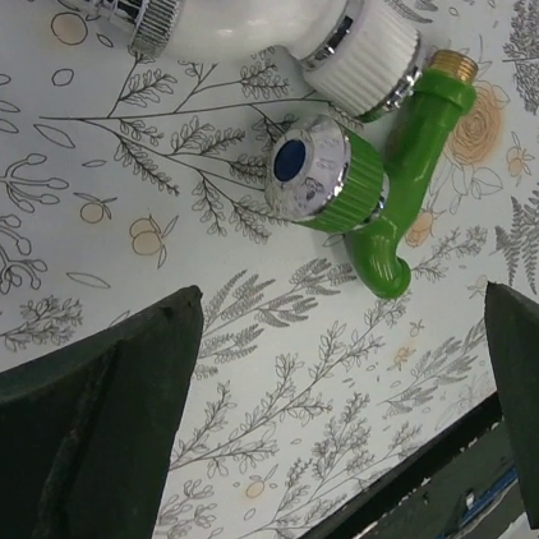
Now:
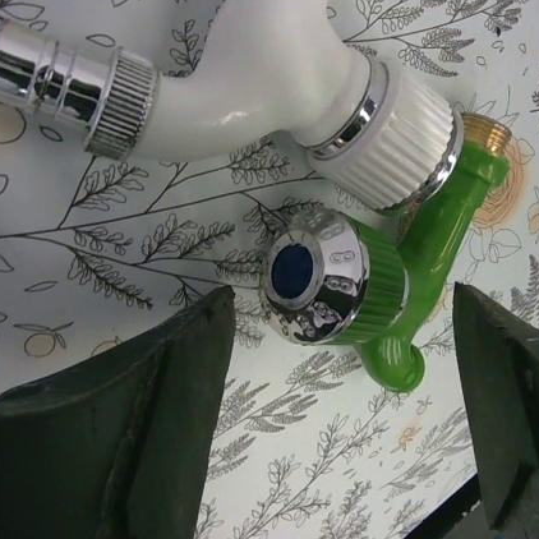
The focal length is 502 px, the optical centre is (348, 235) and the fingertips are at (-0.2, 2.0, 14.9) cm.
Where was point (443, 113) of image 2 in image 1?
[409, 31]
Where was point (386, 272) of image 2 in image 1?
[367, 168]
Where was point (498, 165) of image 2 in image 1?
[467, 92]
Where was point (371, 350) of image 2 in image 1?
[363, 257]
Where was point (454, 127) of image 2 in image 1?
[418, 43]
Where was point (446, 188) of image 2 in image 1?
[421, 110]
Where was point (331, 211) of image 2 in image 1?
[322, 115]
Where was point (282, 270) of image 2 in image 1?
[282, 159]
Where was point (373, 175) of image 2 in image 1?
[353, 79]
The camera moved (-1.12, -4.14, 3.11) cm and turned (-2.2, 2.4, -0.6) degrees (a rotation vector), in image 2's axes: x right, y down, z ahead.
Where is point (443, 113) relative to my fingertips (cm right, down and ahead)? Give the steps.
Same point in image 1: (409, 31)
Lens distortion: small
With the camera's turn undone = (409, 31) rotated by (2.2, -2.4, 0.6) degrees = (391, 10)
Shift in y = 10 - 113 = -103 px
Pixels from centre = 10 - 235 = -225 px
Depth = (focal length * move down - pixels from centre * move ahead) / shift = (502 * (-4.14) - (-225) * 3.11) / (-103) = (-2078.28 - (-699.75)) / (-103) = -1378.53 / (-103) = 13.4 cm
Right of the camera = (x - centre x) * depth / focal length = (443 - 348) * 13.4 / 502 = 2.5 cm
Down from the camera = (y - centre y) * depth / focal length = (113 - 235) * 13.4 / 502 = -3.3 cm
From the fingertips = (right, down, depth) - fingertips = (2.5, -3.3, 13.4) - (-0.2, 2.0, 14.9) = (2.7, -5.3, -1.5) cm
Is that point where the fingertips would close? no
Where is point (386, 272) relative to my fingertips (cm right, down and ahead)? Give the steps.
Same point in image 1: (367, 168)
Lens distortion: small
With the camera's turn undone = (367, 168) rotated by (2.2, -2.4, 0.6) degrees = (347, 148)
Shift in y = 148 - 272 = -124 px
Pixels from centre = 148 - 235 = -87 px
Depth = (focal length * move down - pixels from centre * move ahead) / shift = (502 * (-4.14) - (-87) * 3.11) / (-124) = (-2078.28 - (-270.57)) / (-124) = -1807.71 / (-124) = 14.6 cm
Right of the camera = (x - centre x) * depth / focal length = (386 - 348) * 14.6 / 502 = 1.1 cm
Down from the camera = (y - centre y) * depth / focal length = (272 - 235) * 14.6 / 502 = 1.1 cm
From the fingertips = (right, down, depth) - fingertips = (1.1, 1.1, 14.6) - (-0.2, 2.0, 14.9) = (1.3, -0.9, -0.3) cm
Is that point where the fingertips would close? yes
